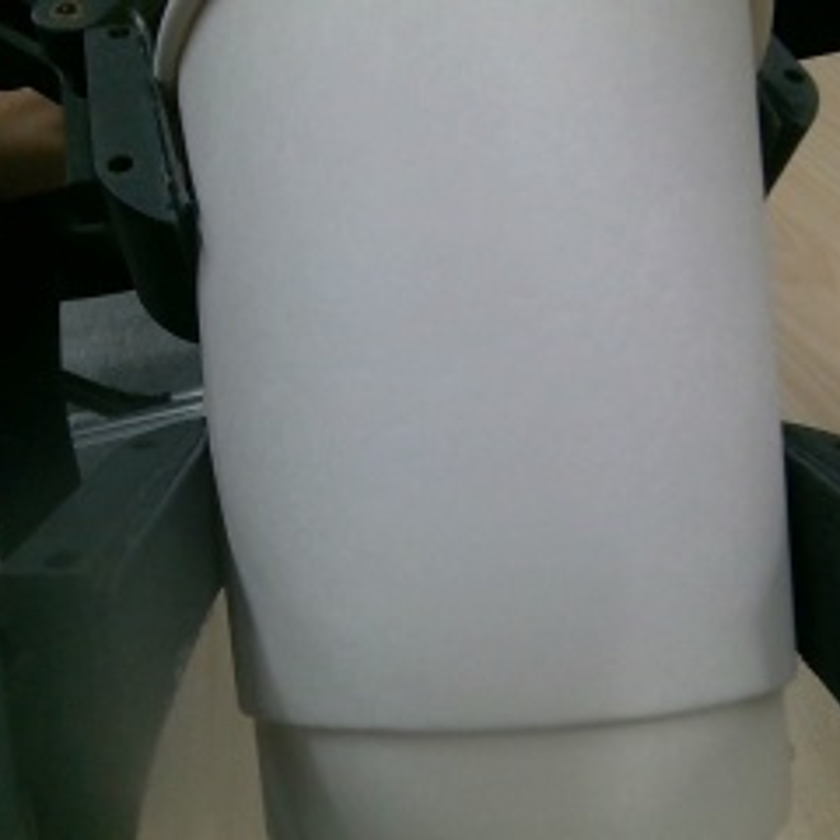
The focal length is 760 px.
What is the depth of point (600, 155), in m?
0.07
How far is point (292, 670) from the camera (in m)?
0.07
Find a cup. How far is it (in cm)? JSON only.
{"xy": [498, 351], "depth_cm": 6.7}
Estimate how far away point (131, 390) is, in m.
1.41
